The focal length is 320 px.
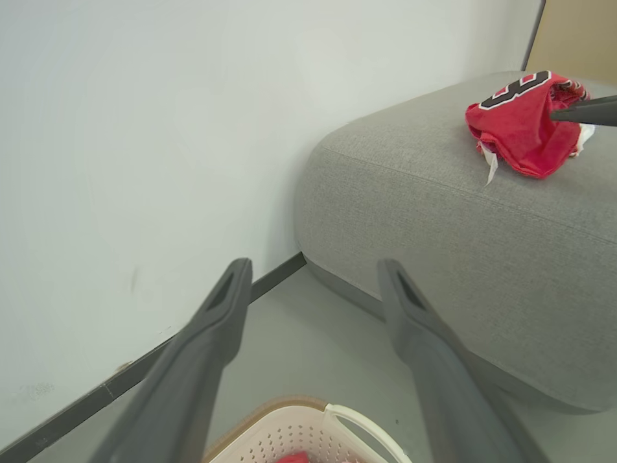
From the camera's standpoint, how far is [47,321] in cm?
39.8

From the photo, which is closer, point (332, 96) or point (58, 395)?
point (58, 395)

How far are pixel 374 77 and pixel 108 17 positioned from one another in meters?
0.512

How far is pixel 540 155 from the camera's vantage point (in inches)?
14.05

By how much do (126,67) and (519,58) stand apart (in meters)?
1.606

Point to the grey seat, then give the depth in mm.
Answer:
(488,226), 375 mm

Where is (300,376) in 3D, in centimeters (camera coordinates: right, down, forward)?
(-1.3, 24.4, 54.3)

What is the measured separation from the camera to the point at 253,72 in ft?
1.511

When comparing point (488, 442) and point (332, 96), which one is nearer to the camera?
point (488, 442)

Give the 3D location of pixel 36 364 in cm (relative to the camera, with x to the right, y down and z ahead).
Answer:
(-34.8, 17.1, 40.9)

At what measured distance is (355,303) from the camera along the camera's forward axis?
25.95 inches

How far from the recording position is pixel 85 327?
43.9 cm

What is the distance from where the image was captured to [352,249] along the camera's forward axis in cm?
52.9

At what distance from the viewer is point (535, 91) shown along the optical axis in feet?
1.151

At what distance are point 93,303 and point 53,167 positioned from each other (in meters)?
0.191

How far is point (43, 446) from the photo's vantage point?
0.446 m

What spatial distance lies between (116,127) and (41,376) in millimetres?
342

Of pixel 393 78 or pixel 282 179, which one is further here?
pixel 393 78
